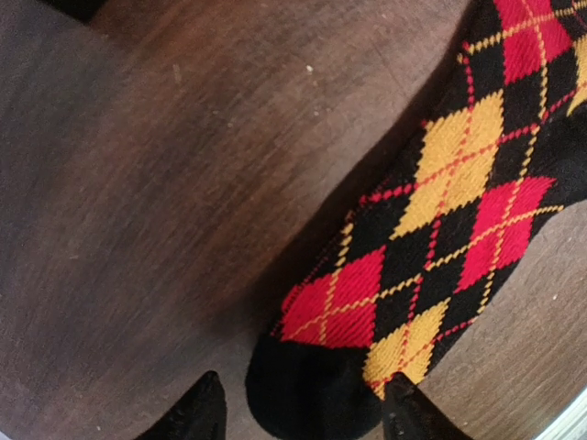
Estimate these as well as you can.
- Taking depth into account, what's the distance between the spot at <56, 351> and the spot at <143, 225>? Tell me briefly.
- Between the spot at <56, 351> and the spot at <143, 225>, the distance is 8.3 cm.
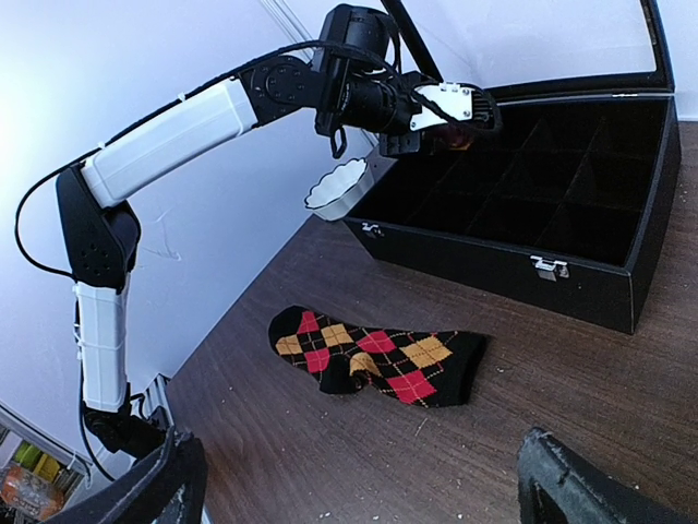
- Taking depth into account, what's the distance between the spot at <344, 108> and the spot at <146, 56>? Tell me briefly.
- Between the spot at <344, 108> and the spot at <146, 56>, the distance is 50.2 cm.
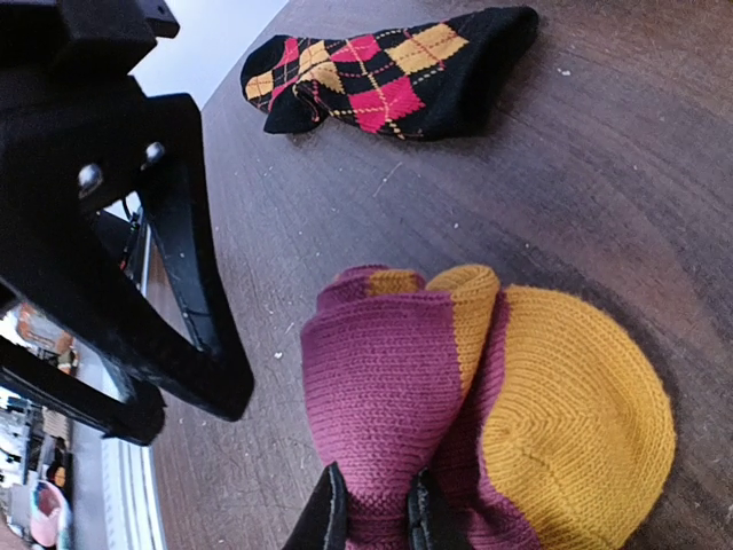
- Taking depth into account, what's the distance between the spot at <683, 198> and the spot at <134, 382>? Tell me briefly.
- Between the spot at <683, 198> and the spot at <134, 382>, the distance is 16.1 cm.
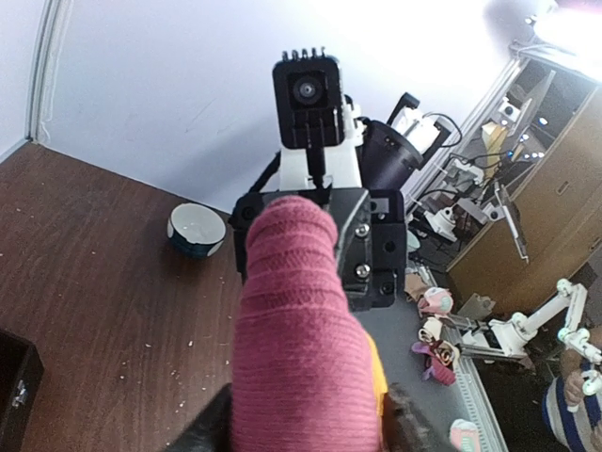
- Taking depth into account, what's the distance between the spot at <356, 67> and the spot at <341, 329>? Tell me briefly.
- Between the spot at <356, 67> and the spot at <341, 329>, the distance is 67.6 cm.
